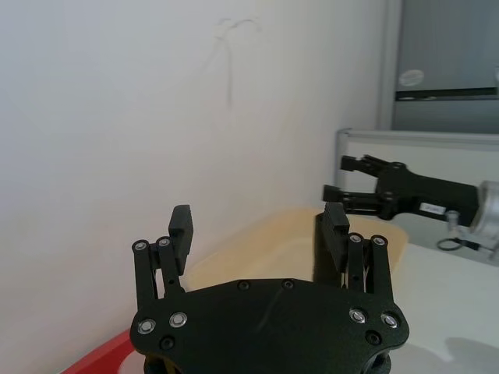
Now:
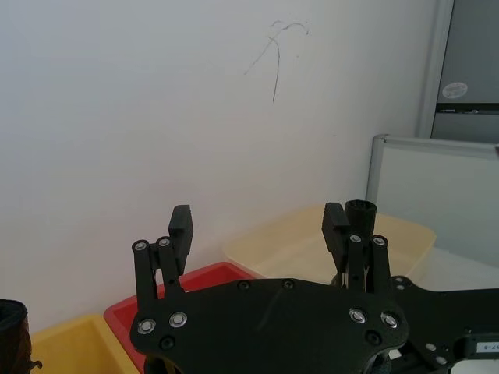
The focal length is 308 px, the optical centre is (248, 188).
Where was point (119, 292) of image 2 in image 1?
[67, 345]
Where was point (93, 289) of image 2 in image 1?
[33, 349]
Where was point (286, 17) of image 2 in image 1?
[234, 13]
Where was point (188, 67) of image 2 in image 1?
[123, 78]
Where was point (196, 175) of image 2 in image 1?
[148, 199]
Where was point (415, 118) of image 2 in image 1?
[376, 108]
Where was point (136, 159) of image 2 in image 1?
[70, 191]
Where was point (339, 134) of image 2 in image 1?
[302, 133]
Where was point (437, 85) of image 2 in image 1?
[394, 74]
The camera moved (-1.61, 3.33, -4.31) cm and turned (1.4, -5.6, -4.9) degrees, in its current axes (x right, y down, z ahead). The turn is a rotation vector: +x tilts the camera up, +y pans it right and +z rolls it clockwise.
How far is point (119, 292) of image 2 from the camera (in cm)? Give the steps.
Same point in image 1: (67, 345)
Lens distortion: small
With the camera's turn undone = (67, 345) rotated by (-1.4, 5.6, 4.9) degrees = (91, 332)
Parallax in y = 332 - 292 = 40 px
Pixels from centre = 332 - 188 = 144 px
Depth = (focal length · move down - pixels from centre · move ahead) / parallax = (308 · 3.33 - 144 · (-4.31)) / 40 = (1025.64 - (-620.64)) / 40 = 1646.28 / 40 = 41.2 cm
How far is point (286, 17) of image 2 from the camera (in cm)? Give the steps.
Same point in image 1: (234, 13)
Lens distortion: small
With the camera's turn undone = (234, 13) rotated by (-1.4, 5.6, 4.9) degrees = (279, 23)
Parallax in x = 279 - 286 = -7 px, too small to triangulate
Depth ≈ 49.1 cm
